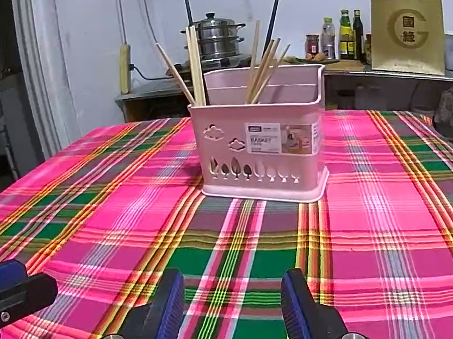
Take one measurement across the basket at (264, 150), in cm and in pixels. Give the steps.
Physical span ~ 14.1 cm
Opposite edges: (195, 138), (321, 132)
Span in the image = sqrt((321 - 195)**2 + (138 - 132)**2) = 126 px
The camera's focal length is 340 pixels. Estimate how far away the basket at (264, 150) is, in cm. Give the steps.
Depth = focal length * physical span / span in the image = 340 * 14.1 / 126 = 38.0 cm
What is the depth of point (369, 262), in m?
0.259
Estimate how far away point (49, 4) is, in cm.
102.8
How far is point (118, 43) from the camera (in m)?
1.396
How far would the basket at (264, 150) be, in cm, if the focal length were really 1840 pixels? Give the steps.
Depth = focal length * physical span / span in the image = 1840 * 14.1 / 126 = 205.9 cm
